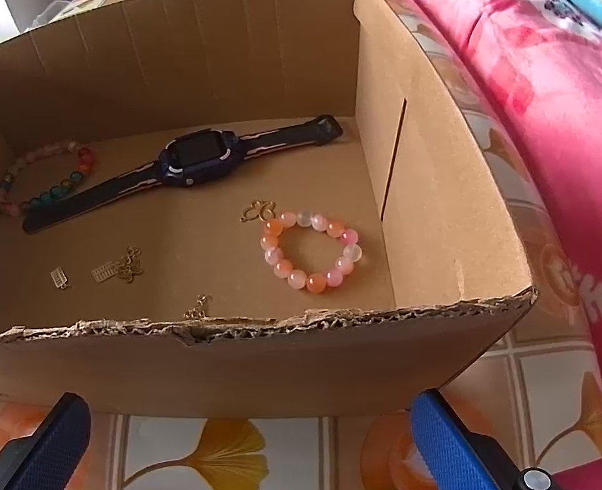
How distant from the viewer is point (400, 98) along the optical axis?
0.171 m

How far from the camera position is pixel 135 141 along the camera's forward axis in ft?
0.936

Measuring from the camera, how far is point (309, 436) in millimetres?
167

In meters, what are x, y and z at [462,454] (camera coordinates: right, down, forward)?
(0.037, 0.045, 0.075)

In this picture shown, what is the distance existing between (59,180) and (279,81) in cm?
18.1

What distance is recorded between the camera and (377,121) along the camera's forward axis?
0.225 m

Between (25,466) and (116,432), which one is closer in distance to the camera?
(25,466)

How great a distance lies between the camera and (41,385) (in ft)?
0.410

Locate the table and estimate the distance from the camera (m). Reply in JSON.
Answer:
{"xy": [242, 466], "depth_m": 0.158}

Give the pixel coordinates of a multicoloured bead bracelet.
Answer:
[47, 179]

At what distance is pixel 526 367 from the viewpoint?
180mm

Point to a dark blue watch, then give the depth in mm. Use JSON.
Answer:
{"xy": [193, 162], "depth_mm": 246}

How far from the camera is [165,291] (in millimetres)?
211

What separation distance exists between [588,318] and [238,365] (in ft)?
0.899

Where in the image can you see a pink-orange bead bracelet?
(311, 250)

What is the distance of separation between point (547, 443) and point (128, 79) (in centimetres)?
34.3

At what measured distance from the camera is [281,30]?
236 millimetres

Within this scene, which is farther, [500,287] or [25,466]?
[500,287]

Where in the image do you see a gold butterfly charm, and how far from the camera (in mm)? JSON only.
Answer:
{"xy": [258, 213], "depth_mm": 241}

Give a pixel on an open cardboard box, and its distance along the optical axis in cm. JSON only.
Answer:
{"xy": [177, 368], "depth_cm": 10.0}

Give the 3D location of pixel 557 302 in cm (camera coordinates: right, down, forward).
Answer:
(15.4, 2.9, 20.2)

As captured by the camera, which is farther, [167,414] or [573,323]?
[573,323]

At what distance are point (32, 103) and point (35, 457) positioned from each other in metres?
0.289
